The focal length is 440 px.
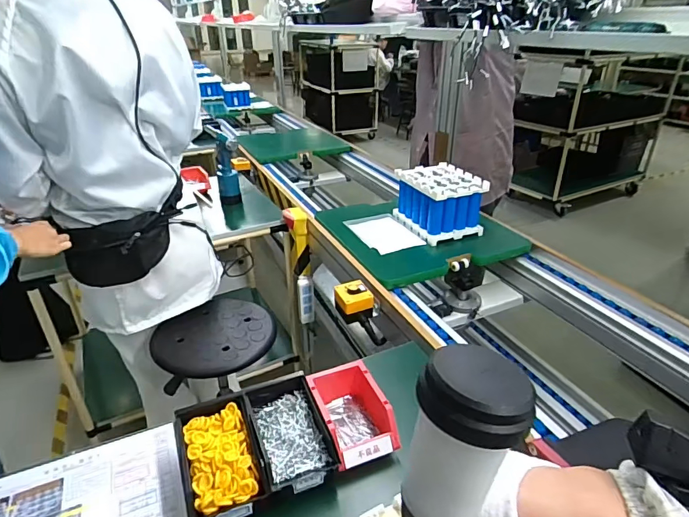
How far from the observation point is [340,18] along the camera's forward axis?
1854 mm

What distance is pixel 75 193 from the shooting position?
934mm

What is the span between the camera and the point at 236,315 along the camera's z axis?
119.4 centimetres

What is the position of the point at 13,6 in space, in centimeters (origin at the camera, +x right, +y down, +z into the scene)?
(-58.5, -44.6, 77.2)

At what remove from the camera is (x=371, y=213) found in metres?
1.407

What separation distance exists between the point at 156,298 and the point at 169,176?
0.314 m

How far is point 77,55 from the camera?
0.808 meters

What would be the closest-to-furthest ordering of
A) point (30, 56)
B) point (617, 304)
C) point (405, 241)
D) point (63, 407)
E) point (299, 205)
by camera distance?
point (30, 56) → point (617, 304) → point (405, 241) → point (299, 205) → point (63, 407)

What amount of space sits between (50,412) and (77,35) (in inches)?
62.32

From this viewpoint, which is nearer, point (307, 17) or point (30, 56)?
point (30, 56)

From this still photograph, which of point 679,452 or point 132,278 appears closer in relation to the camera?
point 679,452

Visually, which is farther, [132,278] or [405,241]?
[405,241]

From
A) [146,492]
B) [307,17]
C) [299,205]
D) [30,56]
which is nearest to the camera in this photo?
[146,492]

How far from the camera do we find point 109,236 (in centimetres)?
99.1

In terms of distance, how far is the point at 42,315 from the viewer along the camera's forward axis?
1.251 metres

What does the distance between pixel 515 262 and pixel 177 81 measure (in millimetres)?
990

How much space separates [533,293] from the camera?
1.203 meters

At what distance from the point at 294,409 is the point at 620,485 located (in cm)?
51.2

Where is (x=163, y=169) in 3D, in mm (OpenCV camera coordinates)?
(-429, -212, 1038)

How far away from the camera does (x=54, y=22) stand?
0.788 metres

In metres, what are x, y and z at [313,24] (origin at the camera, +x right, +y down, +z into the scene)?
(-0.130, -0.997, 1.866)

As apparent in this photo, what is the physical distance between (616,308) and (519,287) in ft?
0.887

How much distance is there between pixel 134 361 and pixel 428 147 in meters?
1.383
